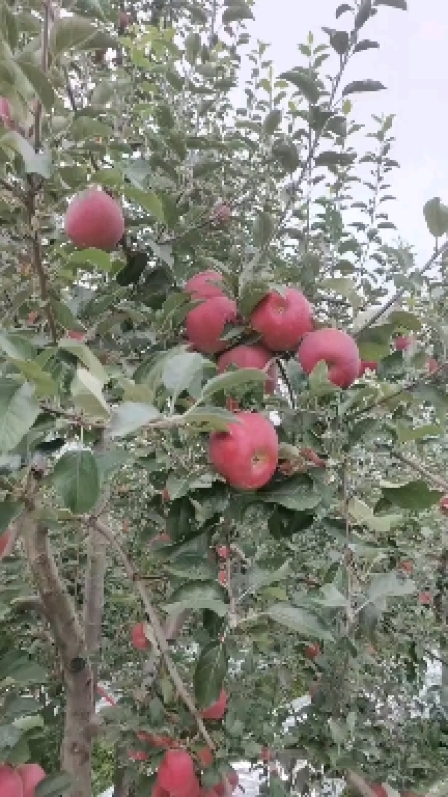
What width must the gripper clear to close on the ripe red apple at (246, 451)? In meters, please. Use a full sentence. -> Width-wise, the ripe red apple at (246, 451) comes in at 0.08 m.
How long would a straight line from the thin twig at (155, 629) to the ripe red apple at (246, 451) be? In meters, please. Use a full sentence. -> The straight-line distance between the thin twig at (155, 629) and the ripe red apple at (246, 451) is 0.38 m.
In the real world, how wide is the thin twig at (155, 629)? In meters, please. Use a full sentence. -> Side to side, the width of the thin twig at (155, 629) is about 0.01 m.
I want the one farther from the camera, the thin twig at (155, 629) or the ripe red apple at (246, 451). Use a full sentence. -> Comparing the ripe red apple at (246, 451) and the thin twig at (155, 629), the more distant object is the thin twig.
